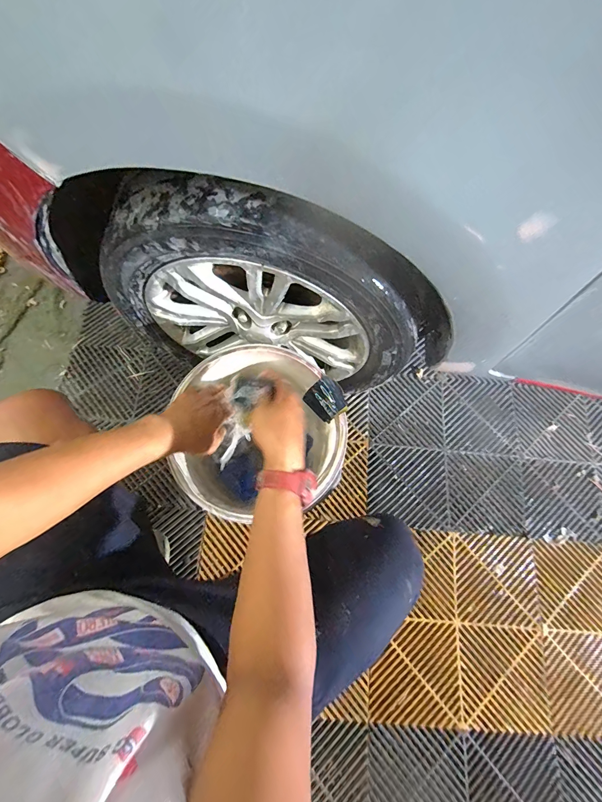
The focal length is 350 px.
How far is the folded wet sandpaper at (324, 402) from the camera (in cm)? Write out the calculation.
Edges: (315, 382), (344, 412)
True size ≈ 7.5 cm
Size in the image = sqrt((344 - 315)^2 + (412 - 382)^2) = 42 px
Depth = focal length * true size / size in the image = 350 * 7.5 / 42 = 62.5 cm
